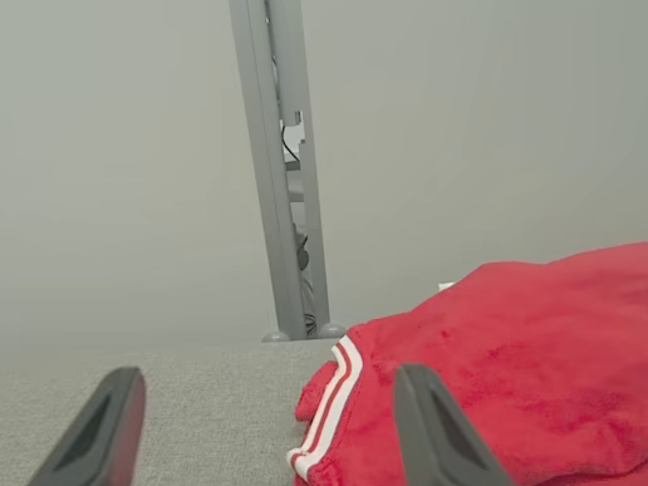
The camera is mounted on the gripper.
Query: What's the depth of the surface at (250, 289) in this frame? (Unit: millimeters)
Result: 777 mm.
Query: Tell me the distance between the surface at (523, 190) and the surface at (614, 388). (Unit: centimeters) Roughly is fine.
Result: 48 cm.
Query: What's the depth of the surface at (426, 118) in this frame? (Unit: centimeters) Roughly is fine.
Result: 72 cm.
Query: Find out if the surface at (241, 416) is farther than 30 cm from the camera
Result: Yep.
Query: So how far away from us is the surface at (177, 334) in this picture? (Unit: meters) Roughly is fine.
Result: 0.79 m.
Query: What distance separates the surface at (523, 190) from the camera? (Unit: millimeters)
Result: 740 mm.
